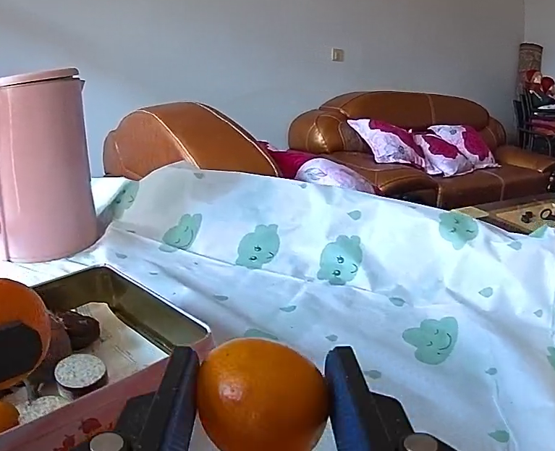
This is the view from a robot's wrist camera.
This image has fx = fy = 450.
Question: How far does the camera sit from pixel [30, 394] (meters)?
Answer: 0.22 m

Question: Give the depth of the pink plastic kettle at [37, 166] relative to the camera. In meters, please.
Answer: 0.44 m

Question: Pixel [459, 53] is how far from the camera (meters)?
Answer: 3.50 m

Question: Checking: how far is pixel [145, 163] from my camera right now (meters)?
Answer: 1.59 m

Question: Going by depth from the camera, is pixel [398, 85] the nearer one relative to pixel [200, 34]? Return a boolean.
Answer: False

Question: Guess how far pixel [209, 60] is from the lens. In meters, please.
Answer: 2.52 m

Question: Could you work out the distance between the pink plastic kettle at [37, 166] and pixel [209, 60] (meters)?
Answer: 2.29 m

